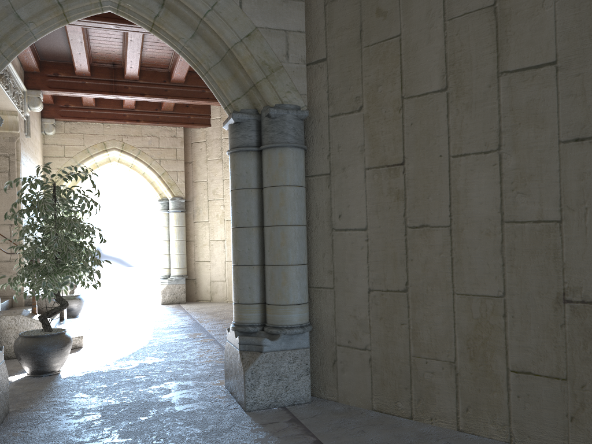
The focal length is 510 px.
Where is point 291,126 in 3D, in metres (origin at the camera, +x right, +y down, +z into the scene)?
(-0.03, -0.70, 3.00)

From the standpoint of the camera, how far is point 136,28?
464 centimetres

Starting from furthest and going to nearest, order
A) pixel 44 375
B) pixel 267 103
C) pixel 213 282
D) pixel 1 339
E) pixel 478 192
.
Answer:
pixel 213 282 > pixel 1 339 > pixel 44 375 > pixel 267 103 > pixel 478 192

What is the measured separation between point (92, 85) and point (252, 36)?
173 inches

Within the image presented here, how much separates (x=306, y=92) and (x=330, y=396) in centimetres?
183

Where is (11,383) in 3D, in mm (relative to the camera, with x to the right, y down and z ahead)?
(-2031, 985, 3661)

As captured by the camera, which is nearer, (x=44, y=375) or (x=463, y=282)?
(x=463, y=282)

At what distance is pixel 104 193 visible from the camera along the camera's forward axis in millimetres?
9881

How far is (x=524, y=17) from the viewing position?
228cm

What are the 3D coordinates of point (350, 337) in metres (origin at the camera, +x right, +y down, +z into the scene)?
(0.31, 0.53, 2.97)

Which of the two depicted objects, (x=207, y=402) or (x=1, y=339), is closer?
(x=207, y=402)

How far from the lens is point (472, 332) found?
8.12ft

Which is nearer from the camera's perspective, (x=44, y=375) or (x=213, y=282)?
(x=44, y=375)

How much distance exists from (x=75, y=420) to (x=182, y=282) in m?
5.71

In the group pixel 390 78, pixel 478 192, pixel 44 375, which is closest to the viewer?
pixel 478 192

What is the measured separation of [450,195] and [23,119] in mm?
5596

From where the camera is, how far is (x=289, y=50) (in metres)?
3.03

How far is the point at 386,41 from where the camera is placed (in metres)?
2.76

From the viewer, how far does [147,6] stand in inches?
115

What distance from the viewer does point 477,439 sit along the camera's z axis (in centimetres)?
243

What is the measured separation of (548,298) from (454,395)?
678mm

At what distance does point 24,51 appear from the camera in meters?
5.68

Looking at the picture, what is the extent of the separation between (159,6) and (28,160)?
441 cm
